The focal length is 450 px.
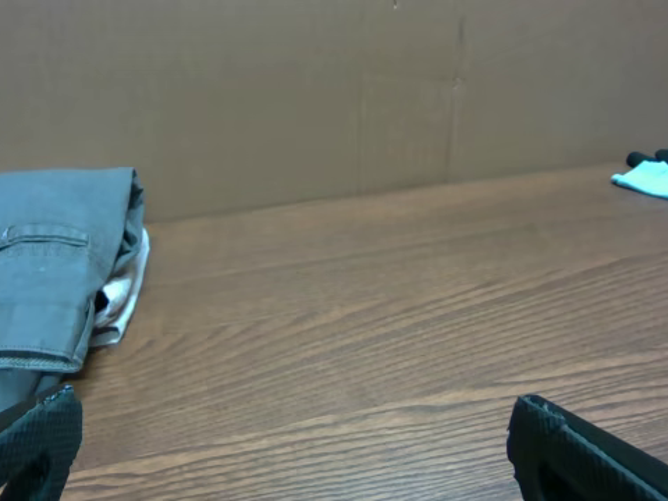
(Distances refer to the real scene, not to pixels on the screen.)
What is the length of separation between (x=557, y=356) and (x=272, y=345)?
22.5cm

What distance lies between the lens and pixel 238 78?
539mm

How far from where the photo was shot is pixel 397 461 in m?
0.28

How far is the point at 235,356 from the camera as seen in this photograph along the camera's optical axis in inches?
14.22

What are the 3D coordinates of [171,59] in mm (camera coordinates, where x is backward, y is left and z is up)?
(-505, 187, 220)

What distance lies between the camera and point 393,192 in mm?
667

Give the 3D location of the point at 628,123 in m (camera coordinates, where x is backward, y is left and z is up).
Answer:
(-0.766, -0.475, 0.206)

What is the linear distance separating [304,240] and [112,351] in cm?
25.1

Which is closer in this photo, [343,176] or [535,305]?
[535,305]

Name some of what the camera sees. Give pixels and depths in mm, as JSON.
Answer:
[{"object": "brown cardboard wall", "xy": [297, 98], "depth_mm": 572}]

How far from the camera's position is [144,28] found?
481mm

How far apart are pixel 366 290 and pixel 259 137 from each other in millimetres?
263

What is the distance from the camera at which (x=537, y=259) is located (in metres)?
0.50

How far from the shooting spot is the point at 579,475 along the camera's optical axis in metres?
0.08

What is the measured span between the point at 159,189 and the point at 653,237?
1.935 feet

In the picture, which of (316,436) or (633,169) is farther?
(633,169)

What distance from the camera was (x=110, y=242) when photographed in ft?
1.23

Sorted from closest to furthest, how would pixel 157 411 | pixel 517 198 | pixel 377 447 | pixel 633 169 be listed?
1. pixel 377 447
2. pixel 157 411
3. pixel 517 198
4. pixel 633 169
